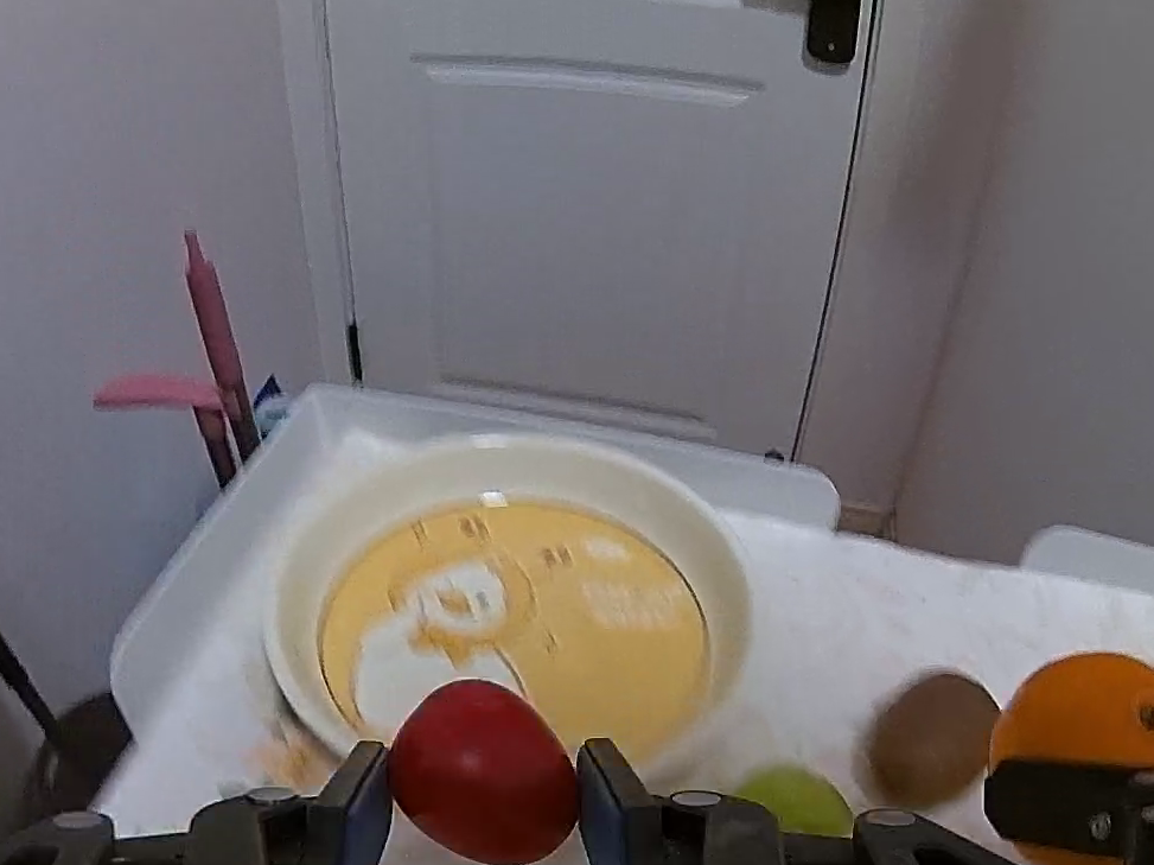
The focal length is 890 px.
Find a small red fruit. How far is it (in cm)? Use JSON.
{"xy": [485, 771], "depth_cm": 14.1}
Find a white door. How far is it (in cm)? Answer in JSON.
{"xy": [595, 99], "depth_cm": 108.0}
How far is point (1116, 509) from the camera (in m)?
0.579
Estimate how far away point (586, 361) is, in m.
1.385
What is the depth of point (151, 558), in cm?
112.8
